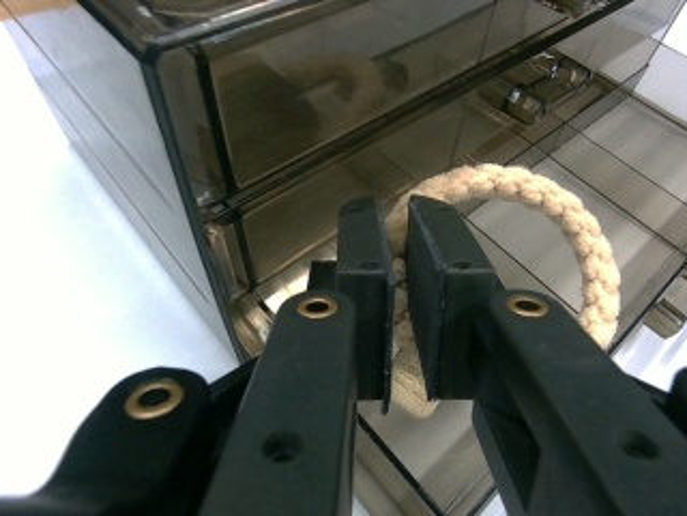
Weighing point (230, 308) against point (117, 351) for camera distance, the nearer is point (230, 308).
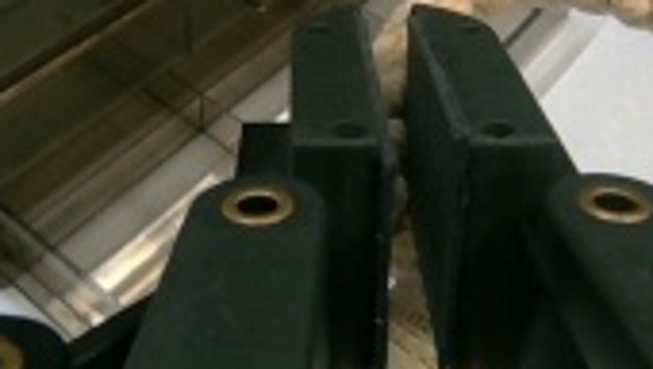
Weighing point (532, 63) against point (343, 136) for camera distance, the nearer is point (343, 136).
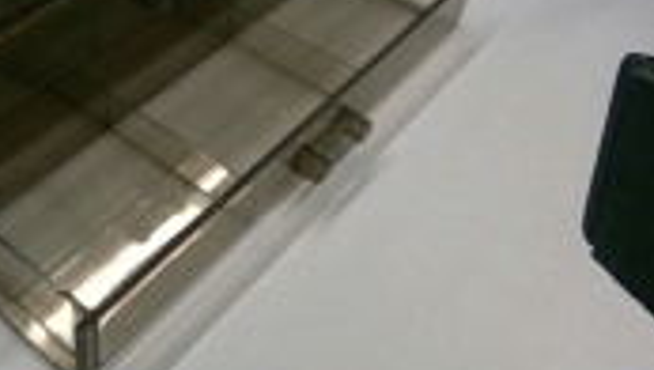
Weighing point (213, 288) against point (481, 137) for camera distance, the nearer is point (213, 288).
